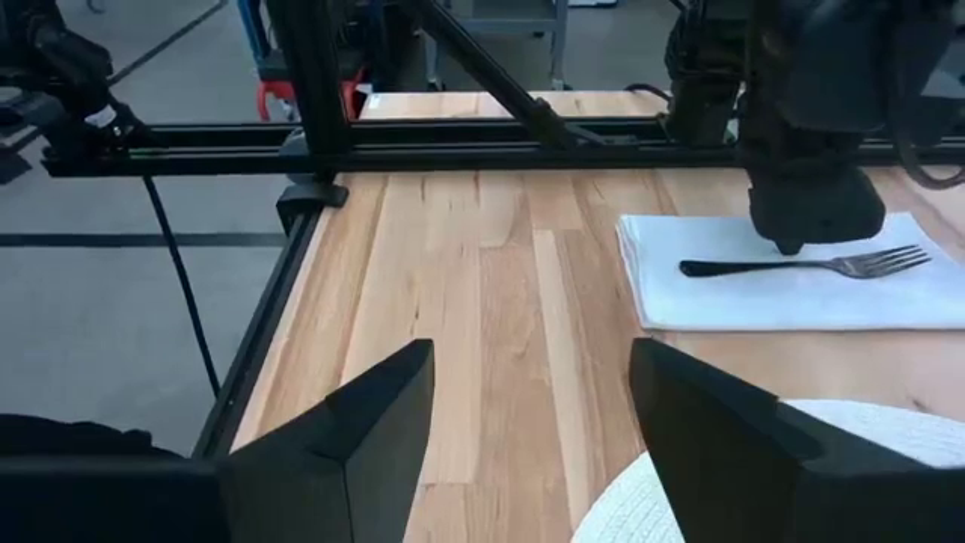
Seen from the wrist camera, the fork is offset from the fingertips by 28 centimetres to the right.
To be level with the fork, the gripper must still advance 25 centimetres.
With respect to the gripper tips, the lateral displacement of the napkin located at (x=775, y=299) is 20 centimetres to the right.
